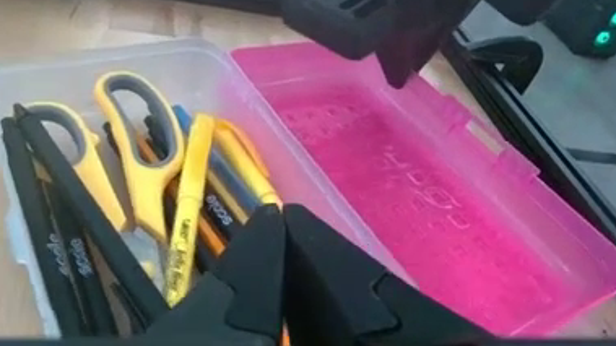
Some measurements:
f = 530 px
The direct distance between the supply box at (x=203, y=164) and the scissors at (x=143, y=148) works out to 3 centimetres.
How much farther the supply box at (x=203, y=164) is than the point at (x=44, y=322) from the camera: 6 centimetres.
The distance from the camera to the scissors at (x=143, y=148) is 25 centimetres.
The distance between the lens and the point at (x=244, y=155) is 27 centimetres.
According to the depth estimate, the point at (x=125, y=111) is 26 centimetres from the camera.
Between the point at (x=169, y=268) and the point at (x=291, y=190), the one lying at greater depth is the point at (x=291, y=190).
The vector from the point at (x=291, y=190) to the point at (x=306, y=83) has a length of 12 centimetres.
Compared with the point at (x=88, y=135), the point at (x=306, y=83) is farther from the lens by 12 centimetres.
